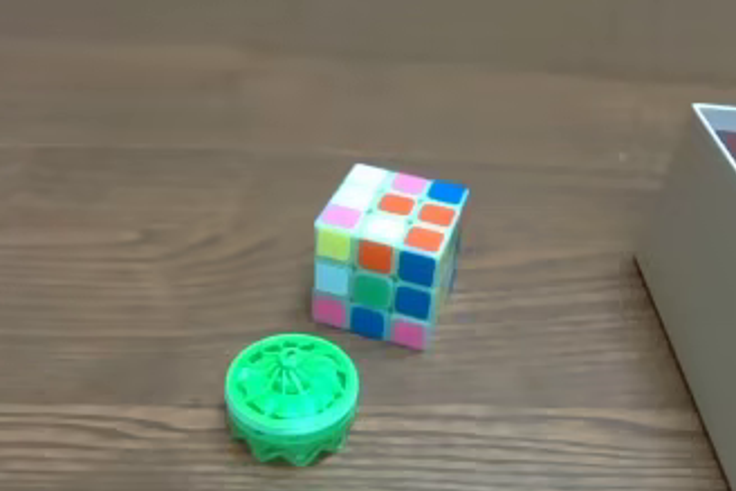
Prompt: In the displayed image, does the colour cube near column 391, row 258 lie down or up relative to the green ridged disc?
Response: up

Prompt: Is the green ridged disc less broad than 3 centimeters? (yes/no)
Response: no

